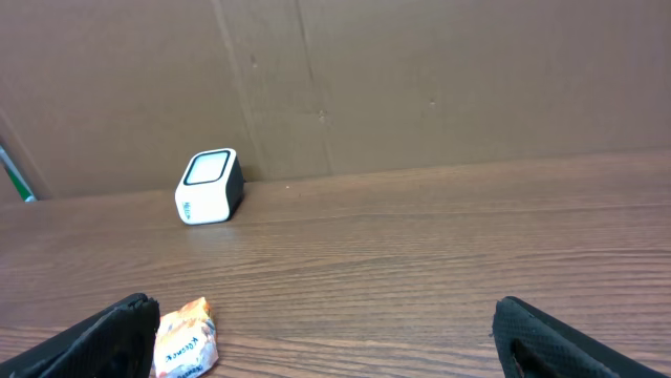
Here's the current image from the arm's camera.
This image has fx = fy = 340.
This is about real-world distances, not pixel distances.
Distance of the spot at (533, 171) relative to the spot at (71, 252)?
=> About 76.2 cm
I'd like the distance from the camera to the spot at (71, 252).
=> About 56.4 cm
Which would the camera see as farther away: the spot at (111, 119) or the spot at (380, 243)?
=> The spot at (111, 119)
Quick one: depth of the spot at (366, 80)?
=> About 56.8 cm
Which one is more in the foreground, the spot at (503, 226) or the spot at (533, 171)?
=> The spot at (503, 226)
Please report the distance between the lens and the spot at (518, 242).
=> About 38.5 cm
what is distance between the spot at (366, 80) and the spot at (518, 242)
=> About 34.0 cm
